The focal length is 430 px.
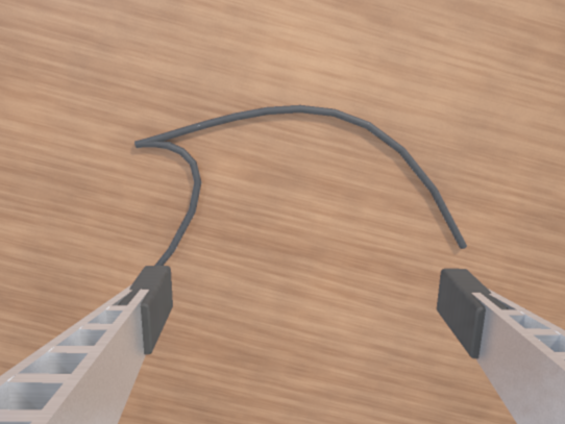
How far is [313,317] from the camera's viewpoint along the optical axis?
360mm

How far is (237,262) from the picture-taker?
34.6cm

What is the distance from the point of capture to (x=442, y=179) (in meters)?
0.335

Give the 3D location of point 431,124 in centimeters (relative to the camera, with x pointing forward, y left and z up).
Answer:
(32.4, -11.1, 6.6)

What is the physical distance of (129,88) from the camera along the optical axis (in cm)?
31.0

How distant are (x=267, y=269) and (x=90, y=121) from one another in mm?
177

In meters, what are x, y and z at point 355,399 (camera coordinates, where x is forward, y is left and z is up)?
(0.381, -0.063, -0.162)

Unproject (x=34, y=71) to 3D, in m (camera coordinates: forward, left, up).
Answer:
(0.305, 0.181, 0.103)

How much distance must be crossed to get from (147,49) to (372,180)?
7.61 inches

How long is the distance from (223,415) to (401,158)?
0.872 feet

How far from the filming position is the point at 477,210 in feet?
1.121

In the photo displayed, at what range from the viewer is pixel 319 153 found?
326 mm

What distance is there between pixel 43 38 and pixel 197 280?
0.214m

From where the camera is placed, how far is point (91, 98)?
1.019 feet

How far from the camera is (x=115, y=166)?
1.062ft

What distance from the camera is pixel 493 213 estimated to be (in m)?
0.342

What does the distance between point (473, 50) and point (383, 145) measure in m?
0.092
